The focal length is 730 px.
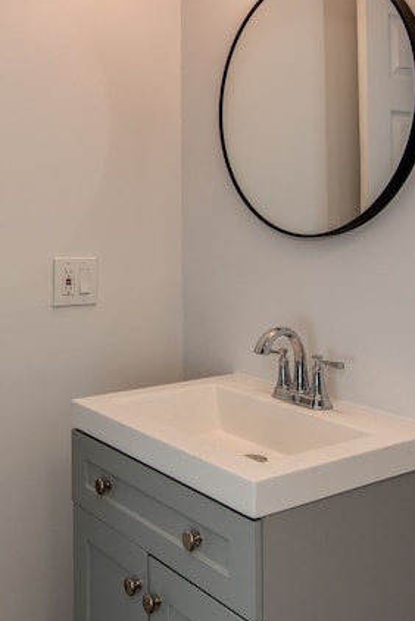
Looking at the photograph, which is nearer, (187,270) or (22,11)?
(22,11)

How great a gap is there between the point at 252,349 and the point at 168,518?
613mm

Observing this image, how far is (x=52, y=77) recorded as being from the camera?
179 centimetres

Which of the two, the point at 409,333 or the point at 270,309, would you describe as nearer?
the point at 409,333

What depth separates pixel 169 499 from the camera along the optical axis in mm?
1350

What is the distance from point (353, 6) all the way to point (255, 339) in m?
0.80

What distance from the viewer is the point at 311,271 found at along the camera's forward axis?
1.70 metres

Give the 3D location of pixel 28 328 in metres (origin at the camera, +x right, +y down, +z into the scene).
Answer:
(-0.45, 0.04, 1.81)

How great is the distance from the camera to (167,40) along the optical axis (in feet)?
6.60

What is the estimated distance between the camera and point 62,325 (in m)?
1.87

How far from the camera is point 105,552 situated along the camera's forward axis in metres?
1.56

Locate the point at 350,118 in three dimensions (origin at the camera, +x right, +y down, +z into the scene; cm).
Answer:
(30, -40, 154)

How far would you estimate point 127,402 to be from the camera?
64.6 inches

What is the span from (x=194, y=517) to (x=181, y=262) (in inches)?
37.4

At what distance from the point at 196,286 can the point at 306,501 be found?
930mm

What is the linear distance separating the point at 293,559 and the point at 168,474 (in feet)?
0.88

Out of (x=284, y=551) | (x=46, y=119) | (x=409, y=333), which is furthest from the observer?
(x=46, y=119)

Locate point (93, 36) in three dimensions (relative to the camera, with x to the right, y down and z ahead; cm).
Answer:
(-30, -72, 186)

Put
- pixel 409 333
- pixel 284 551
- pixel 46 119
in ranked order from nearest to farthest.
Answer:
pixel 284 551, pixel 409 333, pixel 46 119

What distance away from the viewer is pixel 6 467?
1.79 metres

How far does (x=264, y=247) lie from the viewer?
5.96ft

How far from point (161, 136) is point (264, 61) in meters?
0.40

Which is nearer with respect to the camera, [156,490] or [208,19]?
[156,490]
